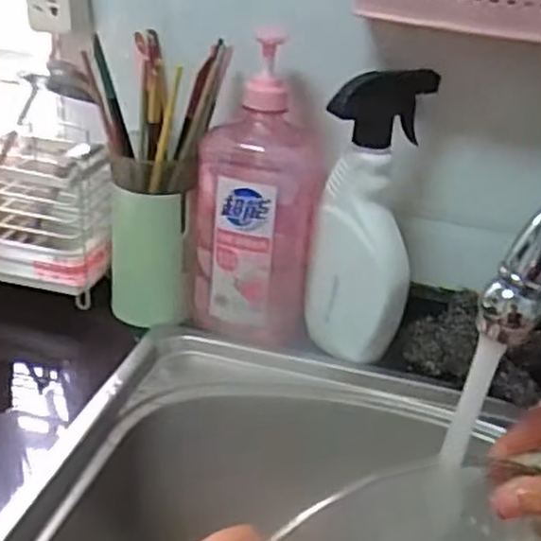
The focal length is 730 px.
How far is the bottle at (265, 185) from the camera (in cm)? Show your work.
Endpoints: (269, 27), (251, 340)
True span: about 26.1 cm
Span in pixels = sqrt((269 - 251)^2 + (340 - 27)^2) = 314 px
Distance = focal length * true span / span in pixels = 730 * 26.1 / 314 = 60.7 cm
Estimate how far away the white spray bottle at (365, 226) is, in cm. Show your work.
Endpoints: (389, 70), (344, 360)
True span: about 23.9 cm
Span in pixels = sqrt((389 - 344)^2 + (360 - 70)^2) = 293 px
Distance = focal length * true span / span in pixels = 730 * 23.9 / 293 = 59.5 cm
